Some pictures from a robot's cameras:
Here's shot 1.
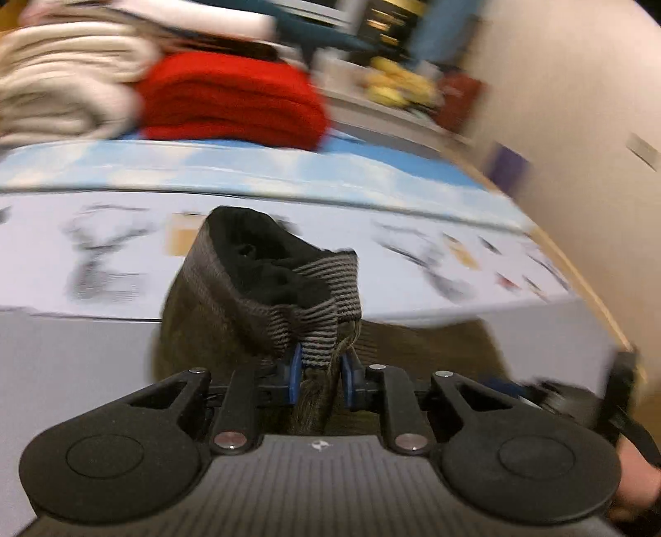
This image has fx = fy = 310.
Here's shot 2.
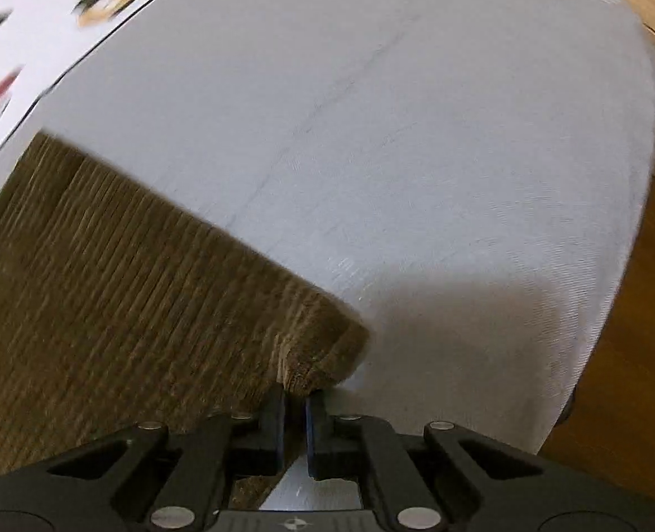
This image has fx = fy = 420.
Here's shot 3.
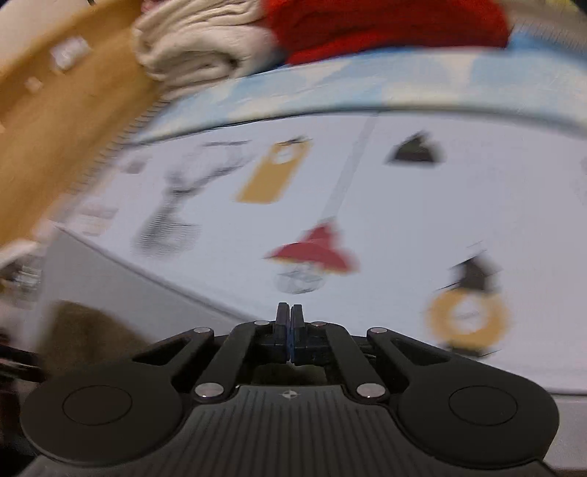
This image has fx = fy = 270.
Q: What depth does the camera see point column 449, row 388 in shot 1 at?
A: 0.086 m.
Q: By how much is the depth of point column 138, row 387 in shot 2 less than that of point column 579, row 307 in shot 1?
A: 0.567 m.
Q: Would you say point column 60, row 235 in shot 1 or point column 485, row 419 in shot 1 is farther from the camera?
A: Point column 60, row 235 in shot 1.
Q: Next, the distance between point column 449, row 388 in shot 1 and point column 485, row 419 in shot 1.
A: 0.022 m.
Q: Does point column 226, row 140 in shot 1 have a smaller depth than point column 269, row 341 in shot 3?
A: No.
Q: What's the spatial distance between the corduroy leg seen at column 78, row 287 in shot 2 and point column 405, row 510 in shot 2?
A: 0.162 m.
